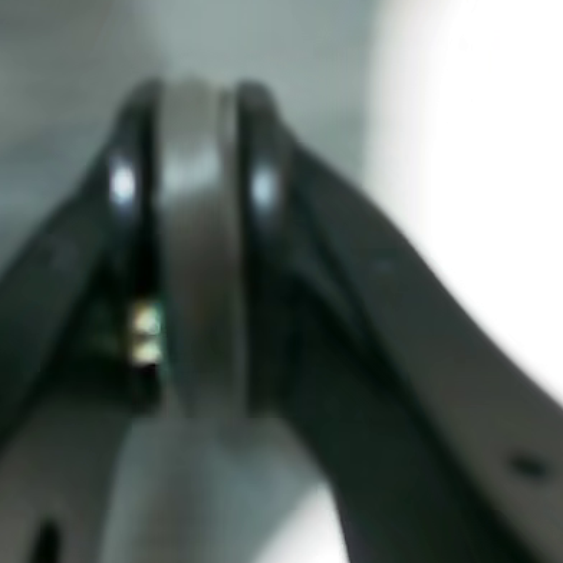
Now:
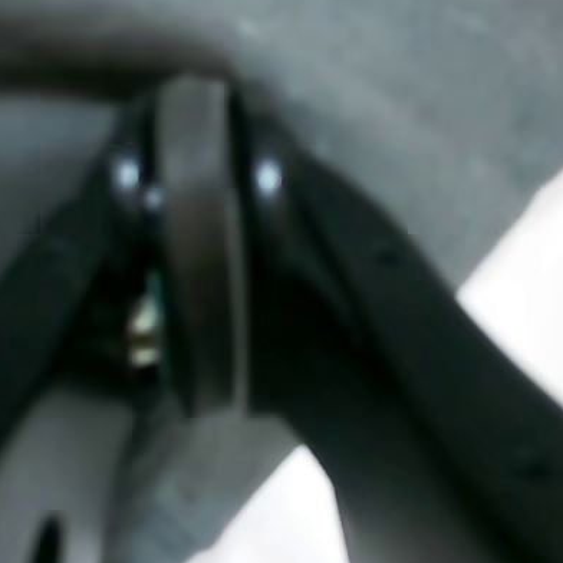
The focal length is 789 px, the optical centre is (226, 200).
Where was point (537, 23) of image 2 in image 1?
out of view
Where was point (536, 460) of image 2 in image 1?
on the gripper
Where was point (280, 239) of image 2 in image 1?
on the gripper
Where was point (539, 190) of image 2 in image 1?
out of view
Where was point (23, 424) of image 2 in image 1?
on the gripper
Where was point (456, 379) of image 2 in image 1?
on the gripper
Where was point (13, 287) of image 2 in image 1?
on the gripper
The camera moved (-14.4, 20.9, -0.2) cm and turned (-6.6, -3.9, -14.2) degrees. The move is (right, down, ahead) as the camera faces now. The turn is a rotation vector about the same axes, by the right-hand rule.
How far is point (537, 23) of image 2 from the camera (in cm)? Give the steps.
Same point in image 1: out of view, so can't triangulate
Depth by eye ≈ 13.5 cm
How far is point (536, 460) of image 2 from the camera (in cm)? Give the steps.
Same point in image 1: it moves with the camera, so can't triangulate
Depth by eye ≈ 5.8 cm
